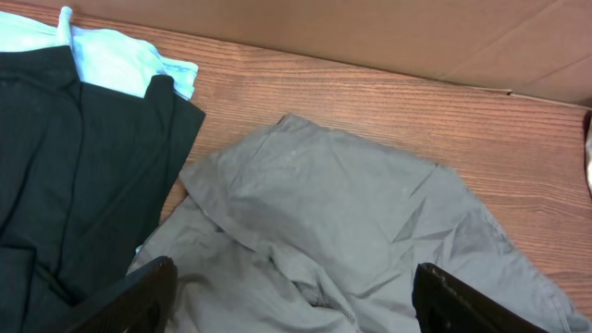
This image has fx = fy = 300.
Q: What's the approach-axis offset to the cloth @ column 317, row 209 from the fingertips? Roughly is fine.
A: About 24 centimetres along the axis.
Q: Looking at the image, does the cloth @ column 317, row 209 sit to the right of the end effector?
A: yes
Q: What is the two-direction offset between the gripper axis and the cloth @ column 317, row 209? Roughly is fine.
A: Move 3 centimetres right and 14 centimetres down.
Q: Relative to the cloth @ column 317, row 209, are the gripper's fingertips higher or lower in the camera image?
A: The gripper's fingertips are lower in the camera image.
